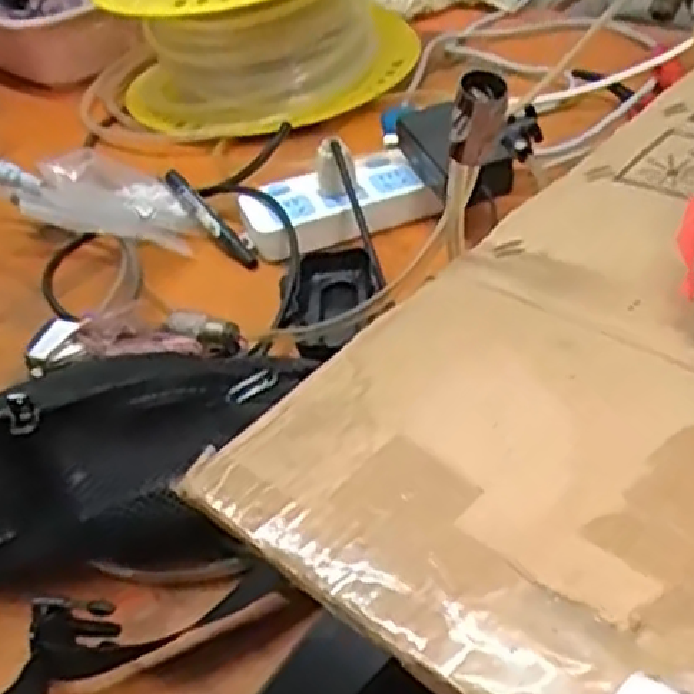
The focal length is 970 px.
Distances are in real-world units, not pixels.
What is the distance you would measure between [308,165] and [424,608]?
21.83 inches

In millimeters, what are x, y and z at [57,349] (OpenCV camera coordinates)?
(-185, 2, 627)

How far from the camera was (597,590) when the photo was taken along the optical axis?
0.291 metres

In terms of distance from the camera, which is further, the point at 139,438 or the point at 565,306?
the point at 139,438

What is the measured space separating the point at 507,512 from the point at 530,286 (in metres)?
0.127

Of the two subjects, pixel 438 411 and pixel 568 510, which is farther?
pixel 438 411

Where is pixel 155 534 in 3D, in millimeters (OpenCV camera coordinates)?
(-95, 93, 483)

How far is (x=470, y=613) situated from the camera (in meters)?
0.293

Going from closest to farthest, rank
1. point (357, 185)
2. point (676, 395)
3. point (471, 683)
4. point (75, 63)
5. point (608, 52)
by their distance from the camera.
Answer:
point (471, 683) < point (676, 395) < point (357, 185) < point (608, 52) < point (75, 63)

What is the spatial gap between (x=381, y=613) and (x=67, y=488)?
231 millimetres

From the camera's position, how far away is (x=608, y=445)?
33.4 cm

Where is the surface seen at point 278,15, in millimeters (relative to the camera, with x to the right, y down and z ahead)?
(-61, -297, 863)

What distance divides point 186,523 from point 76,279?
33.1cm

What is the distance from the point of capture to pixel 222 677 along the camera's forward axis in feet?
1.494

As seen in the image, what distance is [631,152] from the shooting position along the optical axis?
48.8cm

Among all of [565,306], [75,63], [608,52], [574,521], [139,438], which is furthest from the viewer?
[75,63]

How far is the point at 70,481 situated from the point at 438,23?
2.571ft

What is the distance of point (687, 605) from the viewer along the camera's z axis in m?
0.281

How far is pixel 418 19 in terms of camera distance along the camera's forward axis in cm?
110.5

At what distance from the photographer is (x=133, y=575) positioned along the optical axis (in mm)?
498

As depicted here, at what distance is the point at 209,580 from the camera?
0.488 meters

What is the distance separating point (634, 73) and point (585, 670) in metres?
0.680
